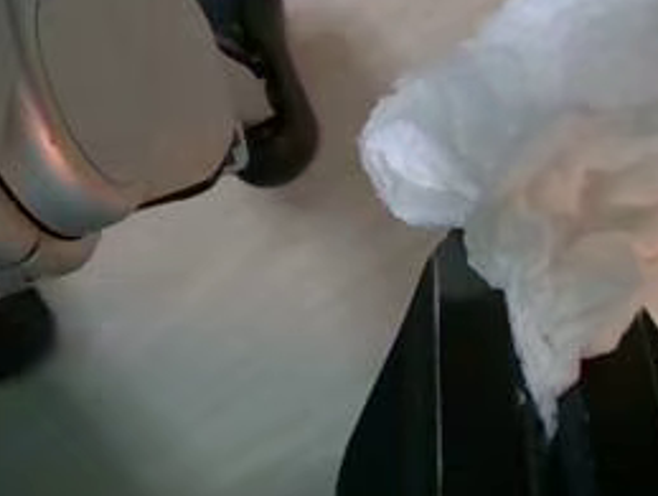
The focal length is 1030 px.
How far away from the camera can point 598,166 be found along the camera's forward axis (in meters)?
0.080

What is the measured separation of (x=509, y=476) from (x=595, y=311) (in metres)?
0.014

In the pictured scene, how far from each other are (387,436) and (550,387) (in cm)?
1.2

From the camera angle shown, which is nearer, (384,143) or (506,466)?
(506,466)

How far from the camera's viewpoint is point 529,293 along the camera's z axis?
3.01 inches

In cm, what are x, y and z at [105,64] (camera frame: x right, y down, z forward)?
(-6.0, -5.0, 28.1)

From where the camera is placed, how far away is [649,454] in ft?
0.235

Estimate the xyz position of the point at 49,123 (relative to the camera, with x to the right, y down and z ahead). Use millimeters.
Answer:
(-67, -31, 254)

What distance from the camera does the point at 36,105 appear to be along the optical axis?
250mm

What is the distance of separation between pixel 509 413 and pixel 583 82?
2.9cm

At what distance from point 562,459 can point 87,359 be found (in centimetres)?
62.8

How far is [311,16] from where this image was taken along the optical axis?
588 millimetres

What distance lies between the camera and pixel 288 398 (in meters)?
0.671

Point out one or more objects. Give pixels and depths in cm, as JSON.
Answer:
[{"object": "crumpled white tissue", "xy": [605, 80], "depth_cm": 8.4}]

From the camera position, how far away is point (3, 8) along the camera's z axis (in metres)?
0.247

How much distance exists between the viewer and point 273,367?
66.5 centimetres
